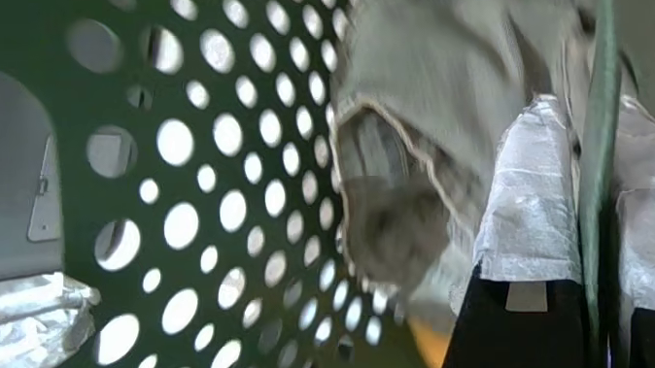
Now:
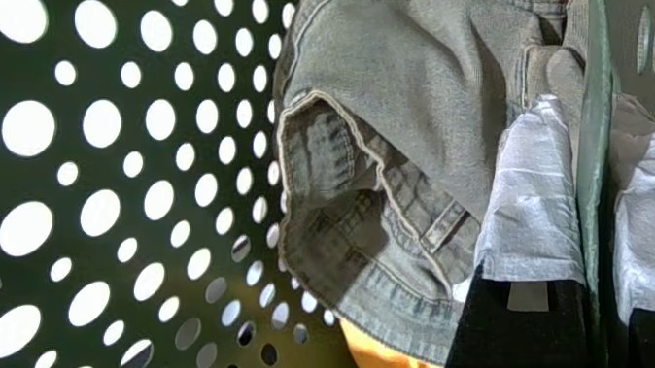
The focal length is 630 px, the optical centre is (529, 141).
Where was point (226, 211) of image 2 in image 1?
[296, 217]
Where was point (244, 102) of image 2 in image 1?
[303, 113]
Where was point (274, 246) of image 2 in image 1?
[341, 249]
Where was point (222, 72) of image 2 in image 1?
[281, 85]
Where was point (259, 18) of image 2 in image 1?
[314, 31]
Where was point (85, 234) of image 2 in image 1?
[169, 246]
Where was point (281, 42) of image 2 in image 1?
[336, 53]
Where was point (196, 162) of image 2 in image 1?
[264, 173]
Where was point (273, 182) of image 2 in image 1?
[336, 187]
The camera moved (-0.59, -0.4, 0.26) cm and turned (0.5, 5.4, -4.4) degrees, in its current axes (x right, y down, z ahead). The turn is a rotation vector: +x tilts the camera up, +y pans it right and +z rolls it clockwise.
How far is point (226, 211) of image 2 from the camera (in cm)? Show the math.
Same point in image 1: (296, 217)
Lens distortion: small
Corrected for the turn = (296, 217) rotated by (-0.5, -5.4, 4.4) degrees = (220, 205)
Shift in x = 220 - 226 = -6 px, too small to triangulate
Depth ≈ 26.5 cm
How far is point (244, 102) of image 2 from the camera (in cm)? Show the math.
Same point in image 1: (303, 113)
Lens distortion: small
Corrected for the turn = (303, 113) rotated by (-0.5, -5.4, 4.4) degrees = (236, 97)
Shift in x = 236 - 244 = -8 px, too small to triangulate
Depth ≈ 27.0 cm
